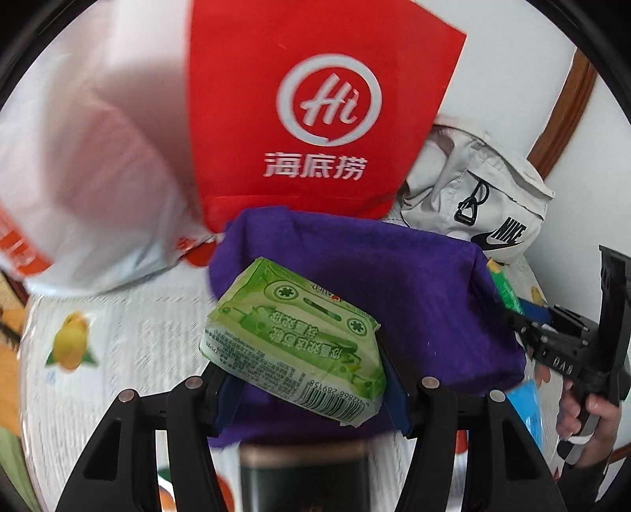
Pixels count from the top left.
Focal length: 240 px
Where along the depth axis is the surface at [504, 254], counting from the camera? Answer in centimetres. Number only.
32.4
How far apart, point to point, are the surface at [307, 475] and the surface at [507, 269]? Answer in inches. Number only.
18.9
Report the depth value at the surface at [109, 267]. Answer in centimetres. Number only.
15.7
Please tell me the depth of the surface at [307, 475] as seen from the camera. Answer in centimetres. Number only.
10.3
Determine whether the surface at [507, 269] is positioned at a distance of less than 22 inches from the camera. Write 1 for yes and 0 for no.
1
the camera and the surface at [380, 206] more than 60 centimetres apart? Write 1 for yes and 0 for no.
0
